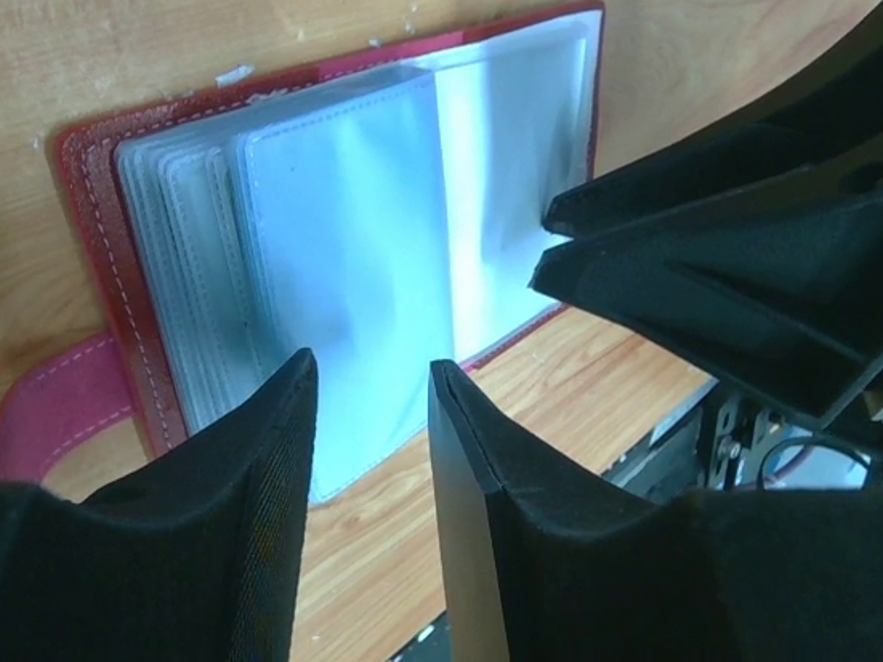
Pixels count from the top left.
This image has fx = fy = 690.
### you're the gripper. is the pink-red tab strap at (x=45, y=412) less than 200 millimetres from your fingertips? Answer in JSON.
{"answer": true}

